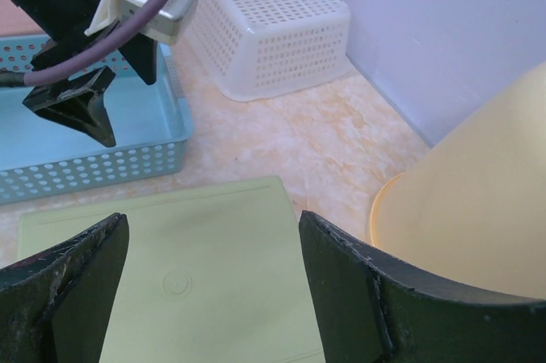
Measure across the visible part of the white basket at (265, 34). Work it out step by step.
Actual size: about 27.0 cm
Edges: (188, 40), (347, 40)
Size in pixels = 347 - 188 = 159 px
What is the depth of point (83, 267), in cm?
10.0
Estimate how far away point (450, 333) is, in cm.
5.4
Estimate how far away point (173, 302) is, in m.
0.296
